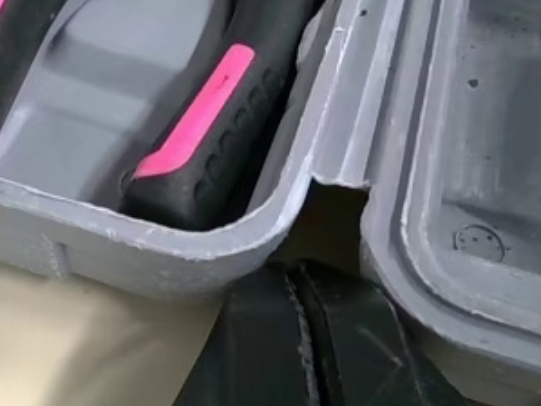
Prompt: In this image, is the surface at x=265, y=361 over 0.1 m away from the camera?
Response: no

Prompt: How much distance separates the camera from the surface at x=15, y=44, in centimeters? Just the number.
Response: 10.2

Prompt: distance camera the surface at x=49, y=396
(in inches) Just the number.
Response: 3.7

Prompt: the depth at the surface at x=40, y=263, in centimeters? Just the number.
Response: 9.1

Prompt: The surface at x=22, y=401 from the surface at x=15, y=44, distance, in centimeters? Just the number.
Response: 5.1

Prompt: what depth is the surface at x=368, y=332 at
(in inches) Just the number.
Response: 3.0

